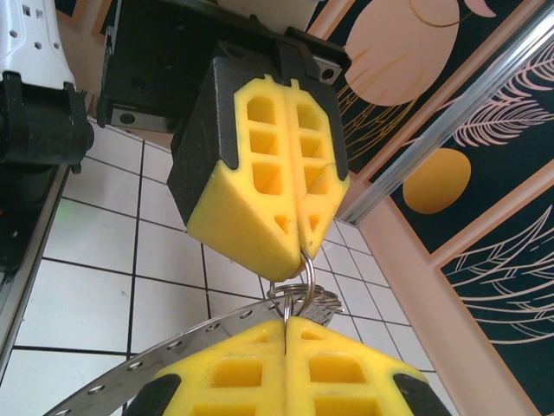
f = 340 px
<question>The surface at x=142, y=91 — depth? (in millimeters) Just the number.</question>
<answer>130</answer>
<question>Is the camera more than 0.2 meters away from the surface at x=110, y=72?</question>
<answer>No.</answer>
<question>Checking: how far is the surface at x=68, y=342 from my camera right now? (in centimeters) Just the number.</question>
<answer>32.1</answer>
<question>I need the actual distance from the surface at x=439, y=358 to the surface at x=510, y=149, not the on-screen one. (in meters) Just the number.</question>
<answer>0.470</answer>
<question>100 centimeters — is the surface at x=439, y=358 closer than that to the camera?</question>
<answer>Yes.</answer>
